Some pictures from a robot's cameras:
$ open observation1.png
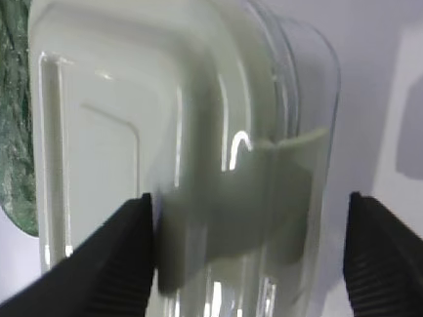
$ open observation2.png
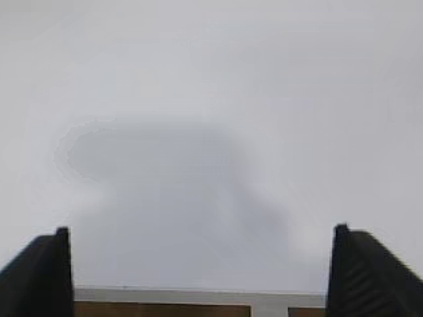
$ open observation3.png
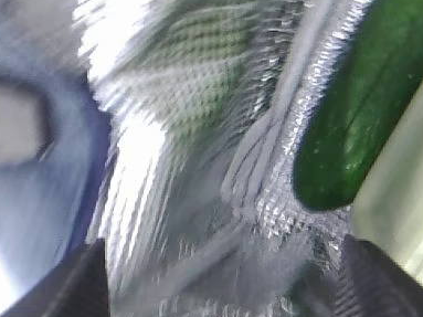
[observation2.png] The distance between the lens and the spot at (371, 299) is four inches.
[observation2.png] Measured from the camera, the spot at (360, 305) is four inches away.
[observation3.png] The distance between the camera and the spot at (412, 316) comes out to three inches.
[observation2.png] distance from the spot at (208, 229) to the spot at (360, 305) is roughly nine inches
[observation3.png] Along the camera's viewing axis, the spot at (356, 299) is four inches out.
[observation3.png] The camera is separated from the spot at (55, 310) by four inches.
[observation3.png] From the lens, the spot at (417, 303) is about three inches away.
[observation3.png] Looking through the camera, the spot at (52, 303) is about four inches away.
